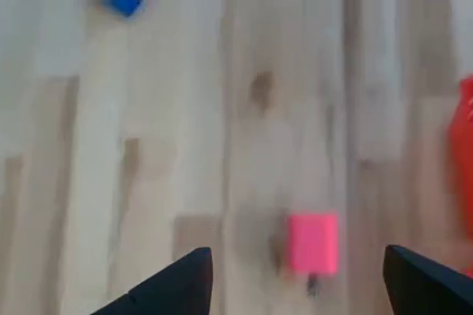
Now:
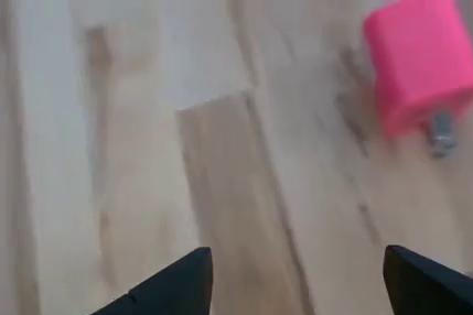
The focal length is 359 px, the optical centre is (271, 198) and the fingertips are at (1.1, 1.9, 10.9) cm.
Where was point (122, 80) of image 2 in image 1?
[144, 182]
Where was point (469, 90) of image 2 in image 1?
[327, 273]
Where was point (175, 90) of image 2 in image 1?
[177, 201]
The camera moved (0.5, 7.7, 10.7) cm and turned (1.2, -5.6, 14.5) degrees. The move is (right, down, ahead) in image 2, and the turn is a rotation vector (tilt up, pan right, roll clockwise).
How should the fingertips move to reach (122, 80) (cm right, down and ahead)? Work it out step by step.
In image 1: (144, 182)
Lens distortion: small
Without the rotation = (144, 182) rotated by (-1.2, 5.6, -14.5) degrees = (183, 217)
Disparity in y = 217 - 80 = 137 px
Pixels from centre = 217 - 198 = 19 px
Depth = (focal length · move down - pixels from centre · move ahead) / disparity = (359 · 7.7 - 19 · 10.7) / 137 = (2764.3 - 203.3) / 137 = 2561 / 137 = 18.7 cm
Right of the camera = (x - centre x) · depth / focal length = (122 - 271) · 18.7 / 359 = -7.8 cm
Down from the camera = (y - centre y) · depth / focal length = (80 - 198) · 18.7 / 359 = -6.1 cm
Offset = (right, down, depth) - fingertips = (-7.8, -6.1, 18.7) - (1.1, 1.9, 10.9) = (-8.9, -8.0, 7.8) cm
Would closing now pinch that exact spot? no
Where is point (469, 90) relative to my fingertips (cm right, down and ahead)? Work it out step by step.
In image 1: (327, 273)
Lens distortion: small
Without the rotation = (327, 273) rotated by (-1.2, 5.6, -14.5) degrees = (382, 261)
Disparity in y = 261 - 90 = 171 px
Pixels from centre = 261 - 198 = 63 px
Depth = (focal length · move down - pixels from centre · move ahead) / disparity = (359 · 7.7 - 63 · 10.7) / 171 = (2764.3 - 674.1) / 171 = 2090.2 / 171 = 12.2 cm
Right of the camera = (x - centre x) · depth / focal length = (469 - 271) · 12.2 / 359 = 6.7 cm
Down from the camera = (y - centre y) · depth / focal length = (90 - 198) · 12.2 / 359 = -3.7 cm
Offset = (right, down, depth) - fingertips = (6.7, -3.7, 12.2) - (1.1, 1.9, 10.9) = (5.6, -5.6, 1.3) cm
Would closing now pinch that exact spot? no
